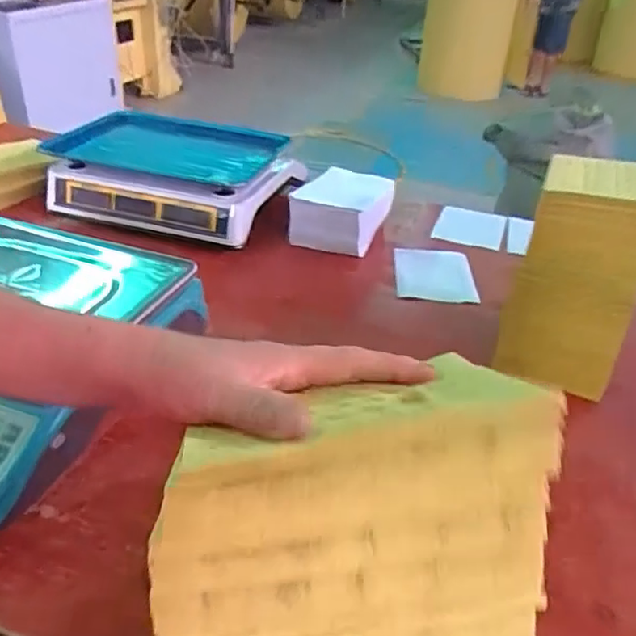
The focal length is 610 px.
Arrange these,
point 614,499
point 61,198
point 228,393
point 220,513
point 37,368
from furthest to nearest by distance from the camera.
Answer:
point 61,198 > point 614,499 > point 37,368 > point 228,393 > point 220,513

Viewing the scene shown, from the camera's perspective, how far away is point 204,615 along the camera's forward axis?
0.807ft

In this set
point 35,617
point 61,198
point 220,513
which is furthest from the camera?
point 61,198

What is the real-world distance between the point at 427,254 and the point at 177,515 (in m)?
0.76

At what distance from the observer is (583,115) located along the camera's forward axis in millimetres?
2369

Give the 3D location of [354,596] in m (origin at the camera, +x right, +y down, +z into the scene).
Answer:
(0.015, 0.114, 0.248)

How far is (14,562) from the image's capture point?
0.45 m

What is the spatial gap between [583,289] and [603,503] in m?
0.21

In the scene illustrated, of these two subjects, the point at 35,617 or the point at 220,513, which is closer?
the point at 220,513

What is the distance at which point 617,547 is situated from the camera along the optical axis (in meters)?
0.47

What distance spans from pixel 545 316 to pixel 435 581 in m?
0.45

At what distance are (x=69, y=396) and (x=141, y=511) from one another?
7.61 inches

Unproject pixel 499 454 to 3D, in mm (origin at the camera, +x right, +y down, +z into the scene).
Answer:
(73, 55, 245)

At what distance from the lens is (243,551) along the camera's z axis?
0.792ft

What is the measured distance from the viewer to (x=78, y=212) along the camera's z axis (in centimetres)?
89.6

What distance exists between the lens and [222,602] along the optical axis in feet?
0.81

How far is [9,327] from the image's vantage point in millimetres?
332

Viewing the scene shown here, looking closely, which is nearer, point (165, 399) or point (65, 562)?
point (165, 399)

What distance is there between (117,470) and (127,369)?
24.6 centimetres

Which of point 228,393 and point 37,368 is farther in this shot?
point 37,368

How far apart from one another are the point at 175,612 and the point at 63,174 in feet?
2.55

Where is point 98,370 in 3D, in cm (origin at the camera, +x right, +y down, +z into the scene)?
(-11.6, 2.8, 32.2)

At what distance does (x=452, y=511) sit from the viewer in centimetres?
24.3
